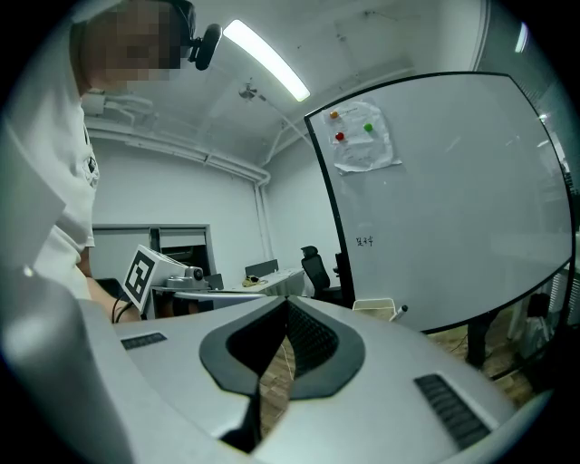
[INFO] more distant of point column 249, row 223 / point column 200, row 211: point column 249, row 223
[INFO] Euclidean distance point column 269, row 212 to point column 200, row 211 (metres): 1.46
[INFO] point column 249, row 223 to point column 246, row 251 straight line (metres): 0.58
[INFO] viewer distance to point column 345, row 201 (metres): 0.42
